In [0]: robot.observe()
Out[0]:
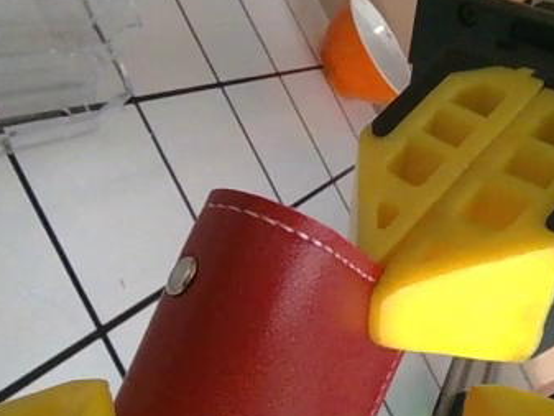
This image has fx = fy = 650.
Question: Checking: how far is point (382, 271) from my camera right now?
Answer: 0.122 m.

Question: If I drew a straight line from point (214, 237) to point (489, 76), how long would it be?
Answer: 0.079 m.

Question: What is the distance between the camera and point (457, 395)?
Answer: 0.552 m.

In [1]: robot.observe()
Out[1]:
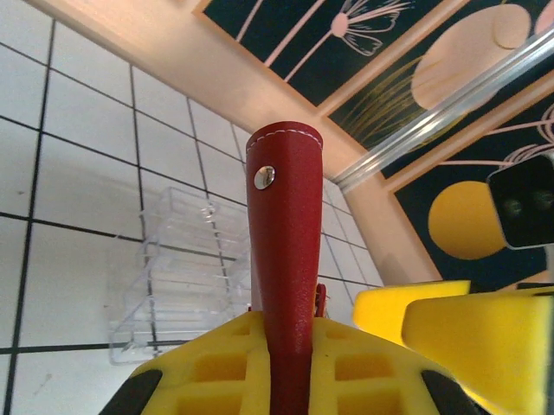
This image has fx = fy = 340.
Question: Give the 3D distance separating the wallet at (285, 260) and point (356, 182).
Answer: 0.900 m.

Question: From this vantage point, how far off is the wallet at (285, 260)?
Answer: 0.079 m.

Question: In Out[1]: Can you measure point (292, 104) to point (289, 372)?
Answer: 0.672 m.

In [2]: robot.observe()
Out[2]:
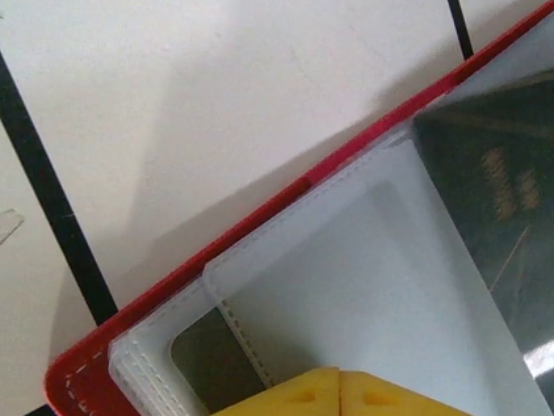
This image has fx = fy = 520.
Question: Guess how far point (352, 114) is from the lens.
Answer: 0.110 m.

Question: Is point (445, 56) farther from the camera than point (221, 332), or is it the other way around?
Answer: Point (445, 56).

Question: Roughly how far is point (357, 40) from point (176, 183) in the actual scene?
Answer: 0.050 m.

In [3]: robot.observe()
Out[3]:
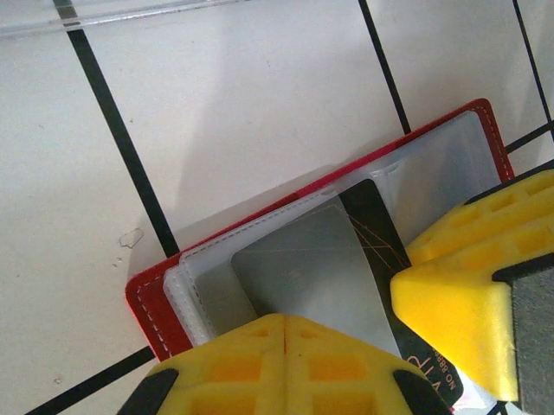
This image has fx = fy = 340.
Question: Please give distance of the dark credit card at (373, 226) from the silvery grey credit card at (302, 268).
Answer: 0.028 m.

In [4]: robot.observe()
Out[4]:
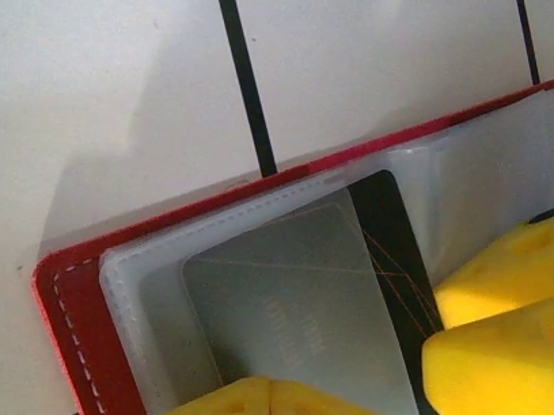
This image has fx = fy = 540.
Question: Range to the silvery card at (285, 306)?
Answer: 0.105 m.

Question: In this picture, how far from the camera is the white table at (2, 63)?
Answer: 0.084 m.

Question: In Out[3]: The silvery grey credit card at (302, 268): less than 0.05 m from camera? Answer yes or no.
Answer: No.

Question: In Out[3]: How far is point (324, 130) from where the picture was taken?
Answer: 0.118 m.

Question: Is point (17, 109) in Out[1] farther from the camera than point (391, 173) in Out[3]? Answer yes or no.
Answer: Yes.

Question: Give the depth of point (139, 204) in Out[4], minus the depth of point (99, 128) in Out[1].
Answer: -0.283 m.

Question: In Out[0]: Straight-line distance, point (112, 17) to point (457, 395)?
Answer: 0.406 m.

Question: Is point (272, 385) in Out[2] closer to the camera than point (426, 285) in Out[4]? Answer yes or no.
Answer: Yes.

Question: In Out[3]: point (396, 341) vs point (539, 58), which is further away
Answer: Point (539, 58).

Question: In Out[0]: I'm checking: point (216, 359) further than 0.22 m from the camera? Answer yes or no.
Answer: No.

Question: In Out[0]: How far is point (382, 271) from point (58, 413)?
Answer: 0.064 m.

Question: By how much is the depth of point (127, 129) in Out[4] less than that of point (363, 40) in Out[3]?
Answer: 0.033 m.

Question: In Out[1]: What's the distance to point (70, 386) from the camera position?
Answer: 0.227 m.

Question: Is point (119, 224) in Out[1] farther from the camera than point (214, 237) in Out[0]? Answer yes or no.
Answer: Yes.

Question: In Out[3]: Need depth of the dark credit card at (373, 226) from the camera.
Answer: 0.109 m.

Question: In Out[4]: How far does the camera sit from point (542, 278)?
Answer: 0.116 m.

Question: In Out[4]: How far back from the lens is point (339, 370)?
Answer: 0.111 m.

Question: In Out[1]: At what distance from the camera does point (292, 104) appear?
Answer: 0.696 m.

